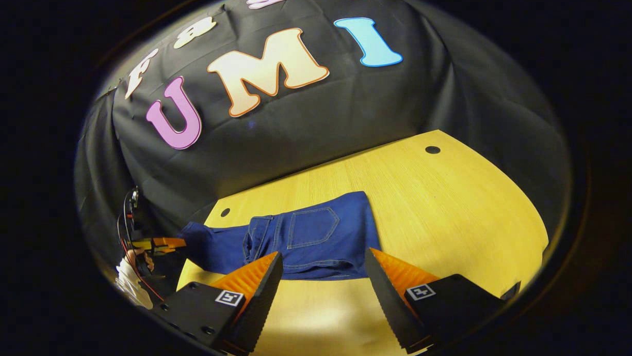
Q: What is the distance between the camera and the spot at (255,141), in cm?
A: About 57.9 centimetres from the camera.
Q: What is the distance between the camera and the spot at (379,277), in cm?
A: About 9.7 centimetres from the camera.
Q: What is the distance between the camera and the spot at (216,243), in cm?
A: About 45.9 centimetres from the camera.
